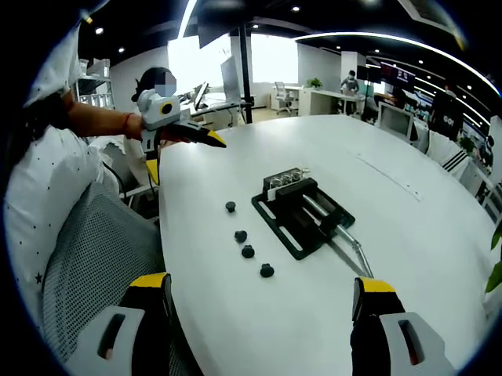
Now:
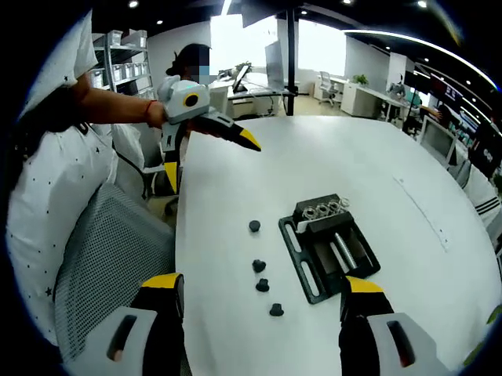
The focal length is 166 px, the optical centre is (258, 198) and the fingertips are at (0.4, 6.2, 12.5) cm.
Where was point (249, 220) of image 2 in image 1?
[225, 202]
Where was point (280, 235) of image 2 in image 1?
[255, 210]
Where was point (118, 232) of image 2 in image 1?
[107, 225]
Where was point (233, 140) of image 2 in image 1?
[202, 141]
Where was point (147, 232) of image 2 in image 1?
[133, 226]
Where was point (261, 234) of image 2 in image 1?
[238, 211]
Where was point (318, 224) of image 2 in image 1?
[285, 189]
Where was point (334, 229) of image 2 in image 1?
[301, 192]
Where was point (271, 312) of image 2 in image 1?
[261, 272]
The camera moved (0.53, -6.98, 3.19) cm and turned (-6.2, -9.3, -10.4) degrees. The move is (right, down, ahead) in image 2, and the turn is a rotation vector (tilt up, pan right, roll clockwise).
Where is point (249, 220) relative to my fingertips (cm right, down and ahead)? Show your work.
Same point in image 1: (225, 202)
Lens distortion: small
Without the rotation = (225, 202) rotated by (6.2, 9.3, 10.4) degrees = (254, 181)
Parallax in y = 181 - 220 = -39 px
Pixels from centre = 181 - 198 = -17 px
Depth = (focal length * move down - pixels from centre * move ahead) / parallax = (166 * (-6.98) - (-17) * 3.19) / (-39) = (-1158.68 - (-54.23)) / (-39) = -1104.45 / (-39) = 28.3 cm
Right of the camera = (x - centre x) * depth / focal length = (249 - 258) * 28.3 / 166 = -1.5 cm
Down from the camera = (y - centre y) * depth / focal length = (220 - 198) * 28.3 / 166 = 3.8 cm
From the fingertips = (right, down, depth) - fingertips = (-1.5, 3.8, 28.3) - (0.4, 6.2, 12.5) = (-1.9, -2.4, 15.8) cm
Between the fingers? no
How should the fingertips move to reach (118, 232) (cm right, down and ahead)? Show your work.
Same point in image 1: (107, 225)
Lens distortion: too large to triangulate
Depth by eye: about 17.3 cm
Right of the camera: about -20.2 cm
Down from the camera: about 4.9 cm
From the fingertips = (right, down, depth) - fingertips = (-20.2, 4.9, 17.3) - (0.4, 6.2, 12.5) = (-20.6, -1.3, 4.8) cm
Between the fingers? no
